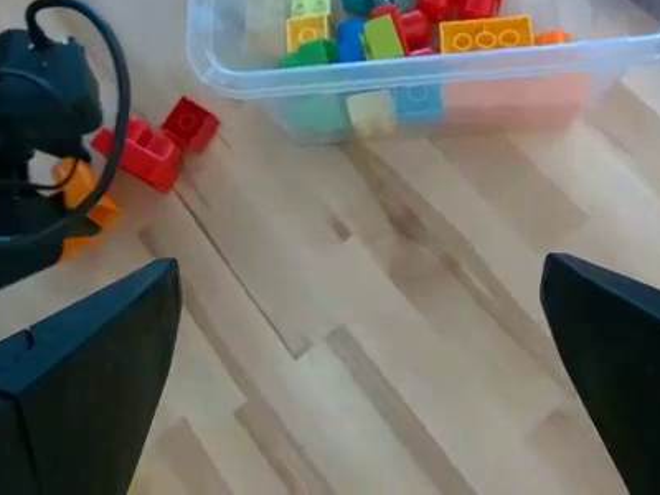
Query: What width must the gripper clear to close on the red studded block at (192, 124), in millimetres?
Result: about 39 mm
